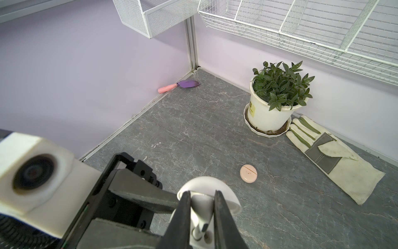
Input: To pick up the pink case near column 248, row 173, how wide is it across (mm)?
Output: 50 mm.
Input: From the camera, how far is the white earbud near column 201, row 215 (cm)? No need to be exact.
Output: 9 cm.
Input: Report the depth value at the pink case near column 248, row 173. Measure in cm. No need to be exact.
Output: 41 cm.
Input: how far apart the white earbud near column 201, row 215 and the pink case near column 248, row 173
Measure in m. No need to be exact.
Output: 0.36 m.
